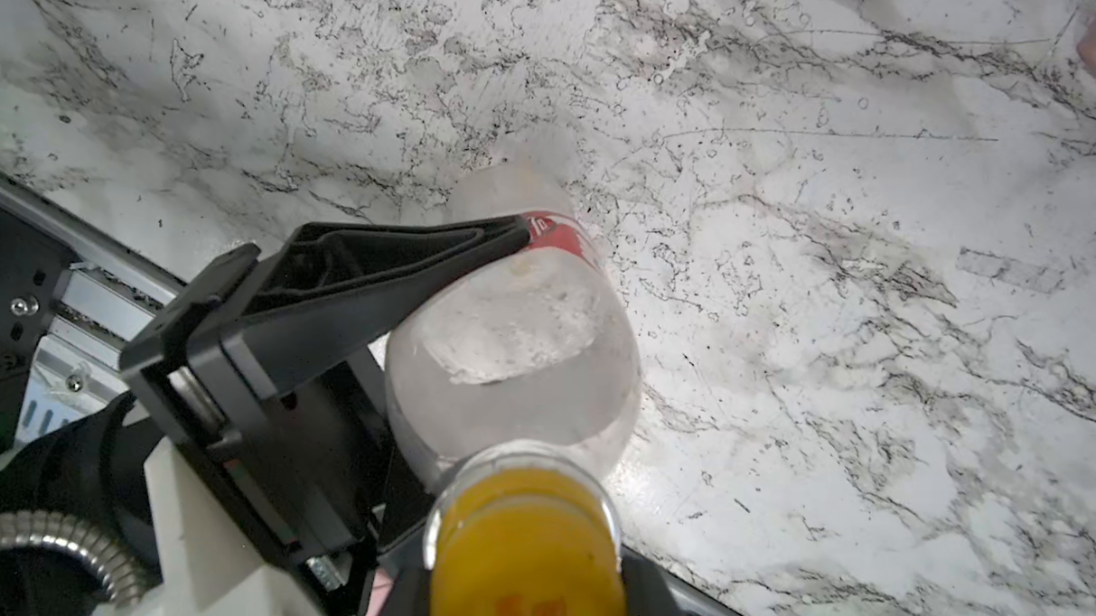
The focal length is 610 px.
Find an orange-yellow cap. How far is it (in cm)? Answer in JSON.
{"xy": [524, 574], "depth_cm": 7.9}
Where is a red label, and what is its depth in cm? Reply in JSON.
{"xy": [542, 231], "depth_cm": 17.4}
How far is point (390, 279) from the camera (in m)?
0.157
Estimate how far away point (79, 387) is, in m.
0.357
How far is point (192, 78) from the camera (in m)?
0.333
